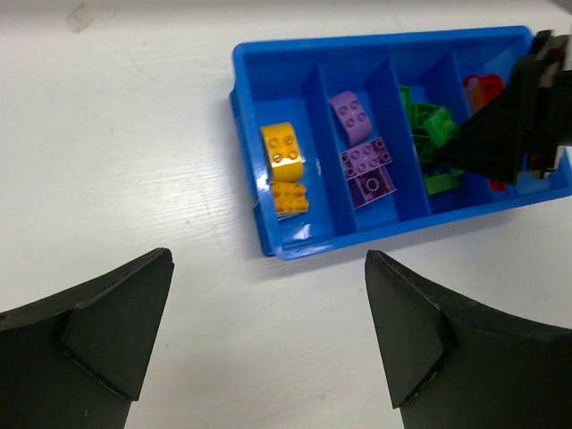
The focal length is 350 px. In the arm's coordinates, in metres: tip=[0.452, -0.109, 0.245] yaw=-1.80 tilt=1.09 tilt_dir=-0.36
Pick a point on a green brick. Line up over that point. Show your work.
Green brick: at (441, 129)
Spot straight below the gripper: (222, 274)
Error right in the picture ≈ 0.214 m
Error up in the picture ≈ 0.151 m
Picture right, in the arm's axes = (cos(yaw), sin(yaw)) = (cos(-1.80), sin(-1.80)) = (-0.227, -0.974)
Picture up, in the arm's axes = (-sin(yaw), cos(yaw)) = (0.974, -0.227)
Move = error right × picture right + error up × picture up = 0.214 × (-0.227, -0.974) + 0.151 × (0.974, -0.227) = (0.098, -0.243) m
Goal = tip + move = (0.452, -0.109) + (0.098, -0.243) = (0.550, -0.352) m
Distance to move = √(0.098² + (-0.243)²) = 0.262 m
Lined up before moving (within 0.02 m)? 0.262 ≥ 0.02, so no
